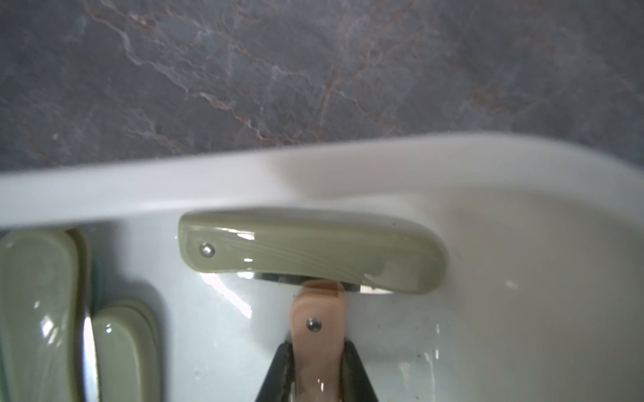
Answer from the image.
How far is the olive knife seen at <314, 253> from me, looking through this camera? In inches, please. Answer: 3
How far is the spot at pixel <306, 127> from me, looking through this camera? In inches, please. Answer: 4
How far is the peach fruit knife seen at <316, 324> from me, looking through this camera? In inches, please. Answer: 3
